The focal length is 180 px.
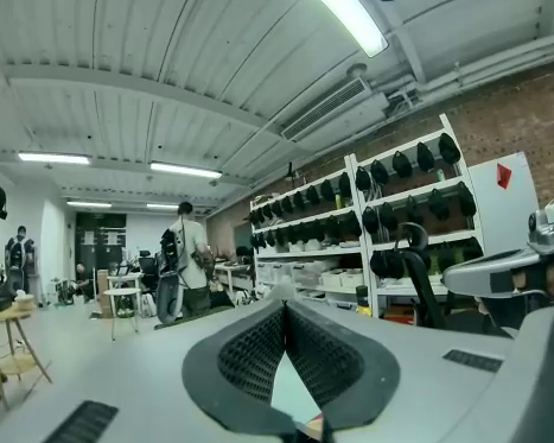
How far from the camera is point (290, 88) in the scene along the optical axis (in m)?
2.019

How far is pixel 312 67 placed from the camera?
1.678 meters

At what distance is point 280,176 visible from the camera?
4.044 m

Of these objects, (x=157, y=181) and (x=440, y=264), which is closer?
(x=440, y=264)

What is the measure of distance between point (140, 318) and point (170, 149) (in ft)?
11.242

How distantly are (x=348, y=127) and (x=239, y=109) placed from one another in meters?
1.627

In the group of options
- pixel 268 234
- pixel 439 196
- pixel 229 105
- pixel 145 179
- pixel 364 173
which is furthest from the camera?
pixel 145 179

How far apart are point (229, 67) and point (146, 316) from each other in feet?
14.881

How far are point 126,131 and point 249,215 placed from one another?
270.4 centimetres

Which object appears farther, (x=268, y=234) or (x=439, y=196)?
(x=268, y=234)

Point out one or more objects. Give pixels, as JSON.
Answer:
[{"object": "pale pan", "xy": [294, 393]}]

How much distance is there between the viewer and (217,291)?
2694 millimetres

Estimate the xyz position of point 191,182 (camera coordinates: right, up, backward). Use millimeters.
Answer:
(-2323, 1049, -4566)

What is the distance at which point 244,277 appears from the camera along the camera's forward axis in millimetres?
4874

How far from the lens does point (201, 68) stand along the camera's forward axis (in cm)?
155.6

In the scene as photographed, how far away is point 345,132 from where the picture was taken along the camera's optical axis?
2512 millimetres

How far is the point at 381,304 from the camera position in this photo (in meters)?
2.013

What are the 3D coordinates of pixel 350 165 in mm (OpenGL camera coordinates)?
(859, 651, -1948)
